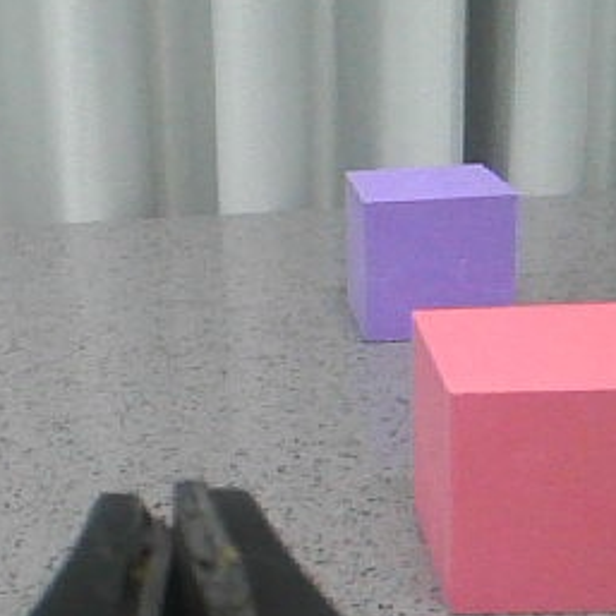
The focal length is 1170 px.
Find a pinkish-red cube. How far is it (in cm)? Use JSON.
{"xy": [562, 413], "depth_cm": 27.7}
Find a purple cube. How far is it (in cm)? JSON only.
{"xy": [430, 228], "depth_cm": 47.0}
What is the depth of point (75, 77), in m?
0.691
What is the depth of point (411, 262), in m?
0.475
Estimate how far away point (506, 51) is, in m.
0.705
